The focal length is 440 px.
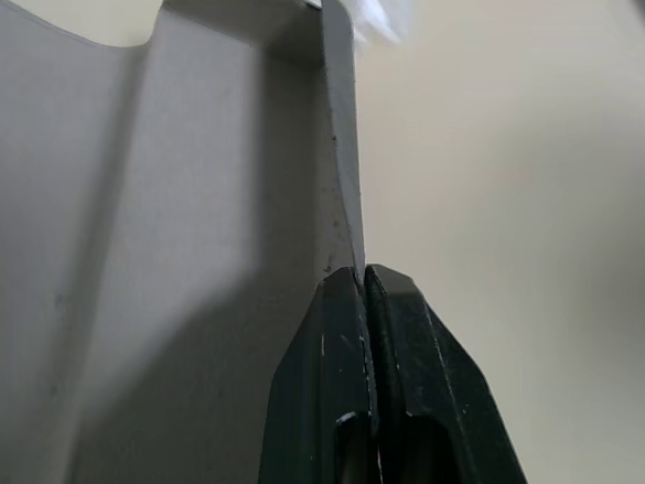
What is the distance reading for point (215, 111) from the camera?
0.423 ft

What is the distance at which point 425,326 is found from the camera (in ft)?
0.228

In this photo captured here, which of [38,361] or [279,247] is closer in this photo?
[38,361]

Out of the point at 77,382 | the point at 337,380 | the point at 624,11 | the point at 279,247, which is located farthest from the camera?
the point at 624,11

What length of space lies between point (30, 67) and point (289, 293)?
0.097 metres

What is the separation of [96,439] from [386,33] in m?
0.185

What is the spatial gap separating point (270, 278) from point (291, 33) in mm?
80

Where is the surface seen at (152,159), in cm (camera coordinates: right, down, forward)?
(-4.5, -2.2, 11.5)

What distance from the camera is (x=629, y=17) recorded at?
243 mm

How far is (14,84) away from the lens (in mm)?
117

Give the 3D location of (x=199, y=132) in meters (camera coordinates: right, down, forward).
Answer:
(-0.035, -0.031, 0.124)

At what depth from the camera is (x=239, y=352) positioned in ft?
0.322

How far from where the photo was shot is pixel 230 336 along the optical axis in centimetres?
9.9

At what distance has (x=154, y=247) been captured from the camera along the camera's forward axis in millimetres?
104

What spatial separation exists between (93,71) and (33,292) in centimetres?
6.8

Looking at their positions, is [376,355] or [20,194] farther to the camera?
[20,194]

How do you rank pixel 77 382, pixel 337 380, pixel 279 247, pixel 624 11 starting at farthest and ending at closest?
pixel 624 11, pixel 279 247, pixel 77 382, pixel 337 380

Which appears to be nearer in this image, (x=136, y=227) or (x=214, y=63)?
(x=136, y=227)

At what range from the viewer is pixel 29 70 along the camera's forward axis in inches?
4.72

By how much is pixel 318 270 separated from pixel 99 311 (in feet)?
0.170

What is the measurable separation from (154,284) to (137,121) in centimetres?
4.9

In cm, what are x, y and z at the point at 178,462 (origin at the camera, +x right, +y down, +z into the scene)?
(-2.8, 4.3, 8.3)

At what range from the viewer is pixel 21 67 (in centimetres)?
11.9
